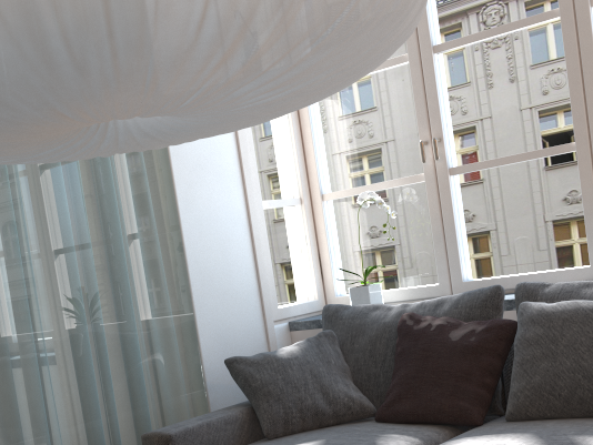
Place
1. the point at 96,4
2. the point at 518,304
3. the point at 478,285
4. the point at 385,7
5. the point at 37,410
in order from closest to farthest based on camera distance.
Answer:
the point at 96,4 < the point at 385,7 < the point at 37,410 < the point at 518,304 < the point at 478,285

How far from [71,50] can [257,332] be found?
9.25 feet

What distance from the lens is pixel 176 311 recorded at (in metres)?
4.04

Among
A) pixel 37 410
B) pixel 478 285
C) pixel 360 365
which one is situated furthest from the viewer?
pixel 478 285

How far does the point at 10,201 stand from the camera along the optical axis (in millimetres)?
3461

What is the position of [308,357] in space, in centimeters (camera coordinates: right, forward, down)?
(5, 387, 53)

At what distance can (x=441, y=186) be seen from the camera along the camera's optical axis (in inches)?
176

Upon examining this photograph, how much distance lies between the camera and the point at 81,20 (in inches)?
66.2

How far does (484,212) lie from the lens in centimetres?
6428

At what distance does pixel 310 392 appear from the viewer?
12.3 feet

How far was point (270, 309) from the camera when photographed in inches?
178

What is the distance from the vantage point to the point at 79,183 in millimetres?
3729

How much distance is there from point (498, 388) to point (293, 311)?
4.25ft

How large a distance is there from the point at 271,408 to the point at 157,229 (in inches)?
35.4

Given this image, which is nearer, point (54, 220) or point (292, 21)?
point (292, 21)

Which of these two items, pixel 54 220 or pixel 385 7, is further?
pixel 54 220

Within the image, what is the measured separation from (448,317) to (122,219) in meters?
1.32

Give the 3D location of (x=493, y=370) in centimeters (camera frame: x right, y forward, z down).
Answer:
(69, 348, 52)

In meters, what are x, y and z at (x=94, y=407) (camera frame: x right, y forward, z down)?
(-0.76, 3.61, 0.69)

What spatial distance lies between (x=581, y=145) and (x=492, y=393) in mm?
1175

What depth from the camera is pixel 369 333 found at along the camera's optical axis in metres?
3.94

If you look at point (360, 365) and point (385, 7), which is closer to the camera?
point (385, 7)

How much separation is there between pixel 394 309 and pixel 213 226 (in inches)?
34.8
